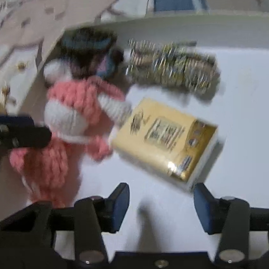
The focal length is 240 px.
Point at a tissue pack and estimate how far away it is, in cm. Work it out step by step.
Position in the image: (165, 139)
Endpoints: (149, 169), (181, 111)
Span in the image = √((181 − 149)² + (169 − 111)²) = 66 px
Actual span ≈ 5.4 cm
Distance = focal length × actual span ÷ span in the image = 240 × 5.4 ÷ 66 = 19.6 cm
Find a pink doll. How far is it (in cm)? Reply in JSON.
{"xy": [68, 118], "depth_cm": 19.4}
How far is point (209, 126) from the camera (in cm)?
18.8
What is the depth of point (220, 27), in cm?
25.1
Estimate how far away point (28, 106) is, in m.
0.22
